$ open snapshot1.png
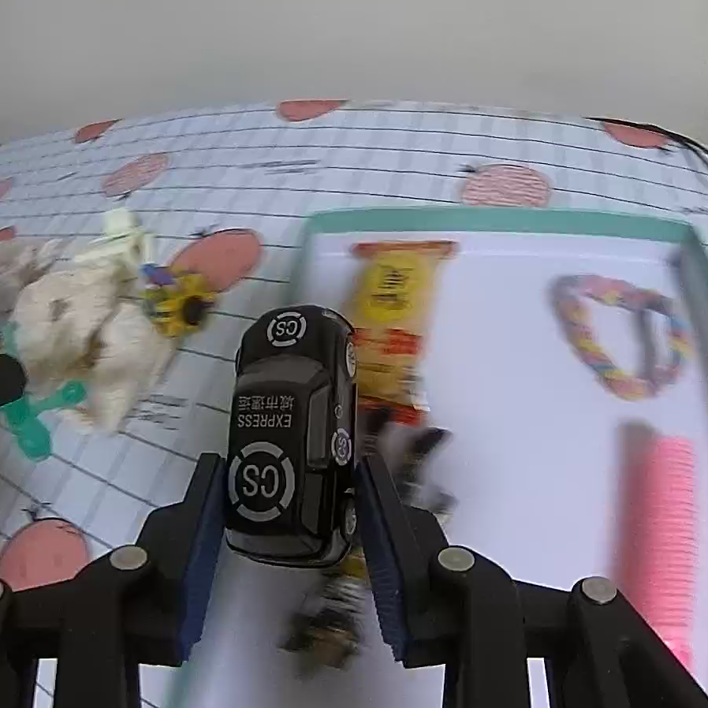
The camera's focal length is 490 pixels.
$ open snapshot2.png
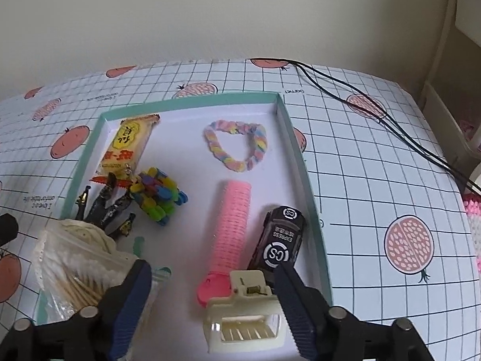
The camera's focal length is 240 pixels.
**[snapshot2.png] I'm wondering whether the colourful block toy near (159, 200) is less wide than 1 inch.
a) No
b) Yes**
a) No

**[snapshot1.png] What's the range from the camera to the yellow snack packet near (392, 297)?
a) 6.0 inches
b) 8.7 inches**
b) 8.7 inches

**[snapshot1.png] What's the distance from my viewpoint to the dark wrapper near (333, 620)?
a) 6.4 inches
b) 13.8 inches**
a) 6.4 inches

